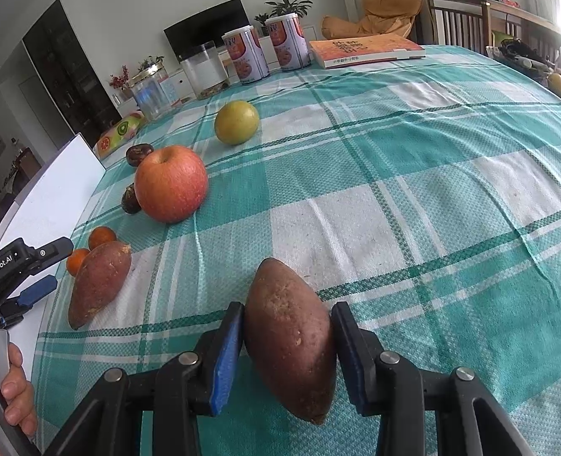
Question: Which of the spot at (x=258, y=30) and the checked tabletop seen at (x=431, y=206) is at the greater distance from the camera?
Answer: spot at (x=258, y=30)

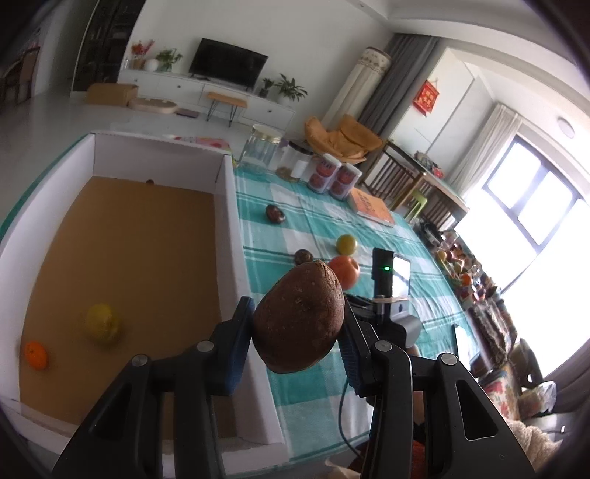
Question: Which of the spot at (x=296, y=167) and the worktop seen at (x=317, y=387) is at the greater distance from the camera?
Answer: spot at (x=296, y=167)

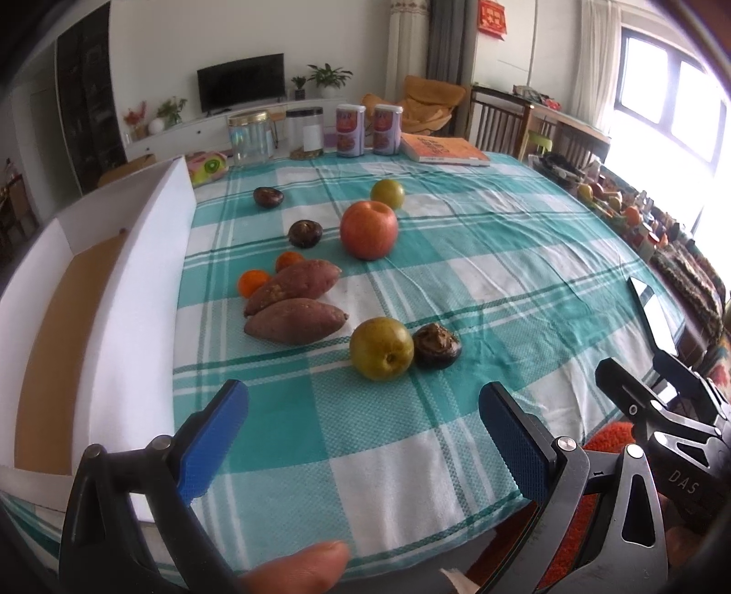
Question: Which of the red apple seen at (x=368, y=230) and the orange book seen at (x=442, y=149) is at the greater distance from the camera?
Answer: orange book

